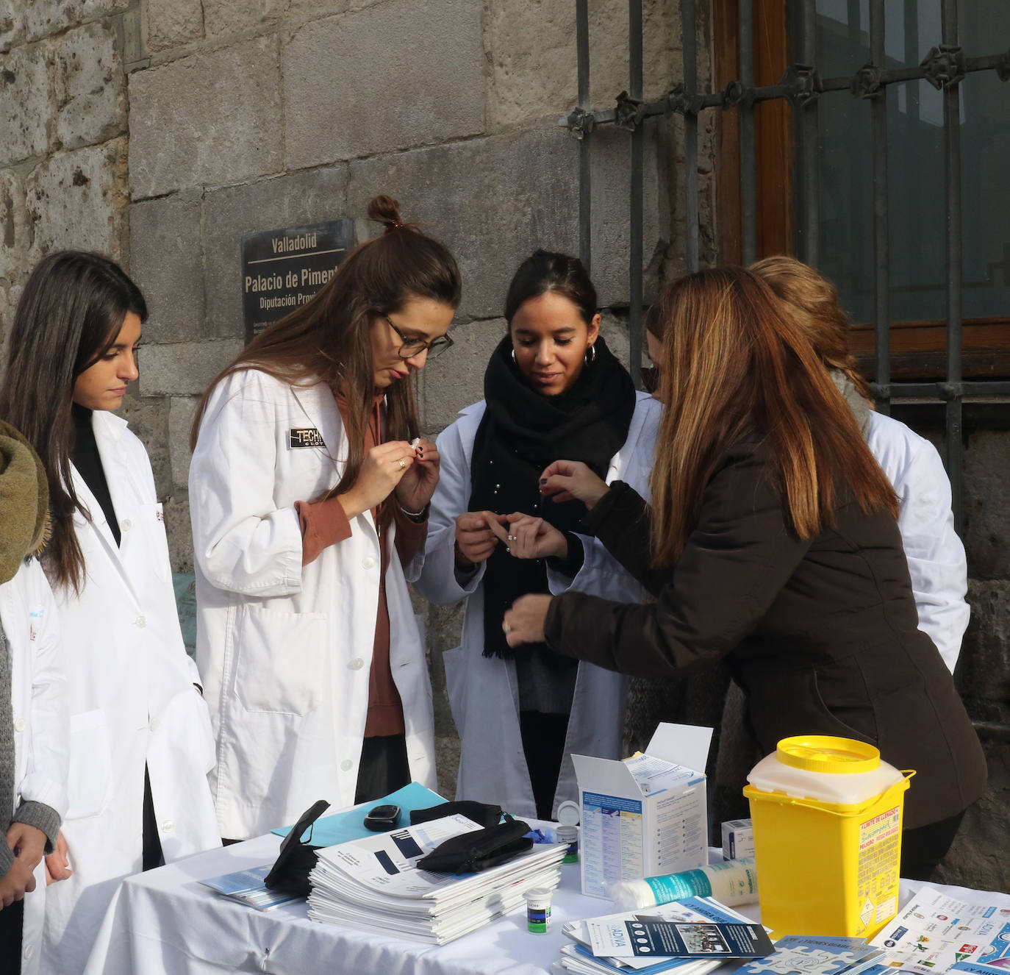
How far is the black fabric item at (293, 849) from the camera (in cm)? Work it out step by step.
Edges: (317, 800), (296, 897)
True span ≈ 14.6 cm
Span in pixels = sqrt((317 - 296)^2 + (897 - 800)^2) = 99 px
Focal length ≈ 1160 px
Depth = focal length * true span / span in pixels = 1160 * 14.6 / 99 = 171.1 cm
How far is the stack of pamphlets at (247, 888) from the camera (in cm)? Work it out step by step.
Edges: (200, 881), (294, 900)
True span ≈ 14.4 cm
Span in pixels = sqrt((294 - 200)^2 + (900 - 881)^2) = 96 px
Depth = focal length * true span / span in pixels = 1160 * 14.4 / 96 = 174.0 cm
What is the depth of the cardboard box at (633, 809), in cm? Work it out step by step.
Edges: (660, 722), (660, 875)
True span ≈ 22.0 cm
Span in pixels = 875 - 722 = 153 px
Depth = focal length * true span / span in pixels = 1160 * 22.0 / 153 = 166.8 cm
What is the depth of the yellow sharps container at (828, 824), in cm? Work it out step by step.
Edges: (828, 735), (828, 935)
True span ≈ 26.3 cm
Span in pixels = 935 - 735 = 200 px
Depth = focal length * true span / span in pixels = 1160 * 26.3 / 200 = 152.5 cm
